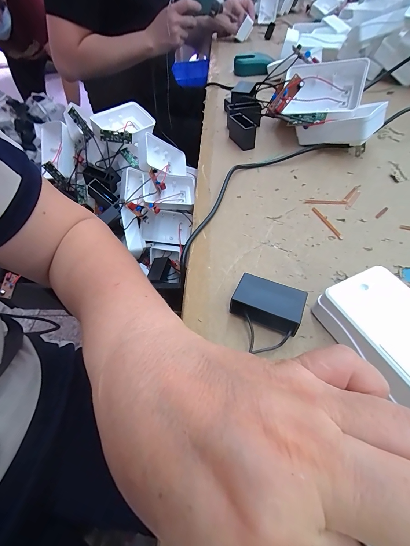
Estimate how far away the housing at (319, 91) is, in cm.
30.7
